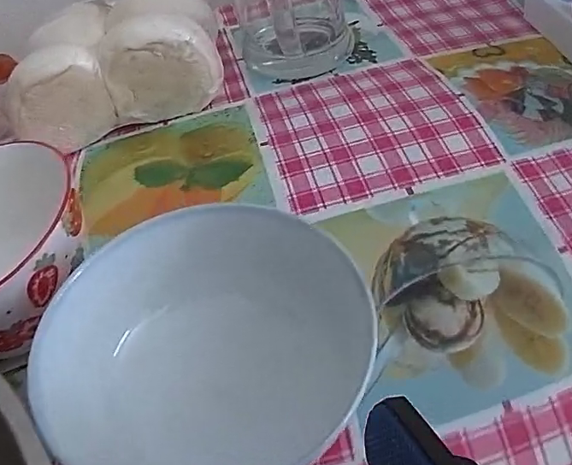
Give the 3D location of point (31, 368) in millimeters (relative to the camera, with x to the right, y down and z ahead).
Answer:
(-84, 47, 158)

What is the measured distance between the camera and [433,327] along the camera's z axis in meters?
0.214

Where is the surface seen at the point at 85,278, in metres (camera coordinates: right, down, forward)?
(-0.074, 0.017, 0.186)

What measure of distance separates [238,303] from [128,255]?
0.047 meters

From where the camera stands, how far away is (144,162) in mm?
315

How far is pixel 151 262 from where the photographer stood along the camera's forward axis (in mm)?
199

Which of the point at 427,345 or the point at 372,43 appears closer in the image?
the point at 427,345

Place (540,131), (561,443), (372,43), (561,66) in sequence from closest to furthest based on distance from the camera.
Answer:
(561,443) < (540,131) < (561,66) < (372,43)

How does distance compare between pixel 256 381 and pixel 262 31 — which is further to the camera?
pixel 262 31

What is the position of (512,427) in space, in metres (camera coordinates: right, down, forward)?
(0.091, 0.071, 0.179)

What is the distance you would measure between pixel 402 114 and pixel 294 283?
162 millimetres

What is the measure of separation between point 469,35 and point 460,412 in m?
0.293

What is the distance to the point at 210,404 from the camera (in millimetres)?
177

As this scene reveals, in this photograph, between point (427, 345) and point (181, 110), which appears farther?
point (181, 110)

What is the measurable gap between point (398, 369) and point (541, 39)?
297 millimetres

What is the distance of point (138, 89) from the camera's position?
32.3 cm

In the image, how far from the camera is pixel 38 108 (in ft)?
1.011

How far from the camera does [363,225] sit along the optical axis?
0.257 meters

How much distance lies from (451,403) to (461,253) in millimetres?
74

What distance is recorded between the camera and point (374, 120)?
308 millimetres

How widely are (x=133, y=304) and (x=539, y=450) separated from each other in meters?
0.169

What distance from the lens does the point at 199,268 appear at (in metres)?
0.203

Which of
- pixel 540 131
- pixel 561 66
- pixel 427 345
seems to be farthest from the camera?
pixel 561 66
